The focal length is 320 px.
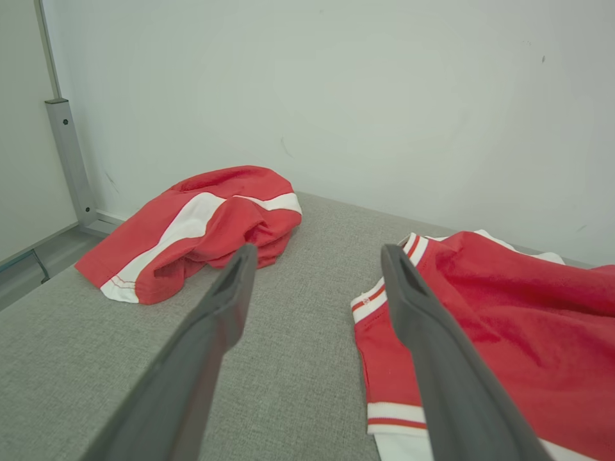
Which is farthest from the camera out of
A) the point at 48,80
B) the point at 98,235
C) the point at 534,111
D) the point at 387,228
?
the point at 98,235

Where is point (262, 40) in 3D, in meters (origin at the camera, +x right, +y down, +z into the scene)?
(-0.077, -0.327, 0.527)

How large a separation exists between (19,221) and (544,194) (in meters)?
1.011

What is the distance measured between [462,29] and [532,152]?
226 mm

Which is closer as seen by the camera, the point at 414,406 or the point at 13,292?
the point at 414,406

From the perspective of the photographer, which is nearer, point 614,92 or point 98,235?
point 614,92

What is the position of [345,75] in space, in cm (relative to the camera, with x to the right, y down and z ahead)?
(6.3, -26.2, 51.9)

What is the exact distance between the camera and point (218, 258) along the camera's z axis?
0.895 ft

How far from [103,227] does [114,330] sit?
65.1 centimetres

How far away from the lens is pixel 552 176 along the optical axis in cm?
50.1

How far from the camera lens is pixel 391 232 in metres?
0.389

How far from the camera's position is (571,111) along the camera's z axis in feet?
1.500

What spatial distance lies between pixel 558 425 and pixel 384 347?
0.111 m

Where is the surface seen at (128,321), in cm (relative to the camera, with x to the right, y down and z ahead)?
(-13.4, 6.8, 23.7)

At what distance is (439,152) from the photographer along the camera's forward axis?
1.742 ft

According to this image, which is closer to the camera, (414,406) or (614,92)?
(414,406)

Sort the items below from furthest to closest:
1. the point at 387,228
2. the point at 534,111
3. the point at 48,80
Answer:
the point at 48,80
the point at 534,111
the point at 387,228

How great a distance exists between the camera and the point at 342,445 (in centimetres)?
17.6

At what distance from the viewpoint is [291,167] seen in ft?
2.013

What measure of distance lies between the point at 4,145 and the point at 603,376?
0.905 meters

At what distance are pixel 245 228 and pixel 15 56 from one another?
0.641 meters

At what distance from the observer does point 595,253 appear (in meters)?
0.534

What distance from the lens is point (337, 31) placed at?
1.625ft
